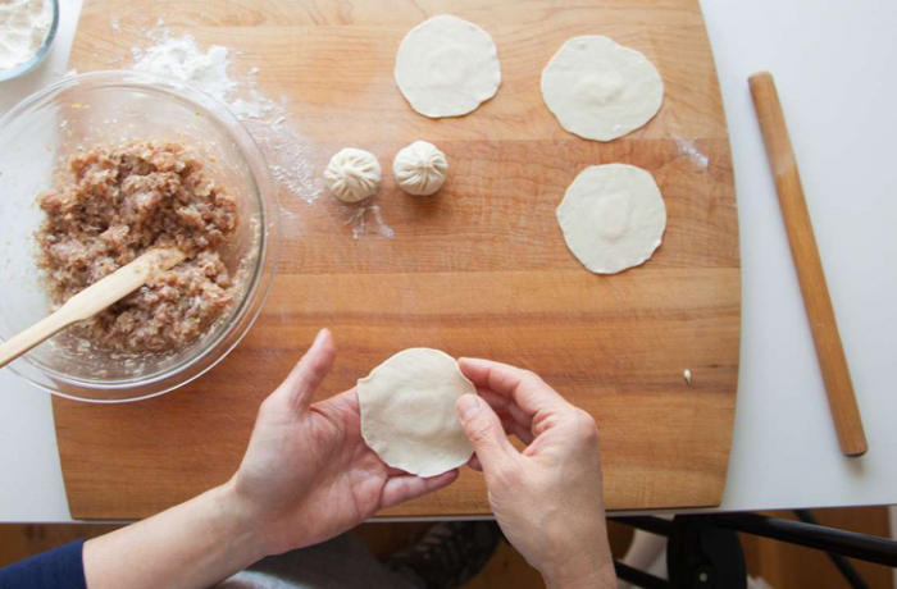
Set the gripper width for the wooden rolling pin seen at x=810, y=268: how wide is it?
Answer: Roughly 1.8 centimetres
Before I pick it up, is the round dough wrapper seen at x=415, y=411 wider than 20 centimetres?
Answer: Nope
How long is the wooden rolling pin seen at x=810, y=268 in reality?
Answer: Roughly 30.0 centimetres
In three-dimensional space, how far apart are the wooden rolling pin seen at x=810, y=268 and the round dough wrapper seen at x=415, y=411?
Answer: Roughly 32.3 centimetres
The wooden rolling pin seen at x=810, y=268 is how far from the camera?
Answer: Roughly 63.2 centimetres
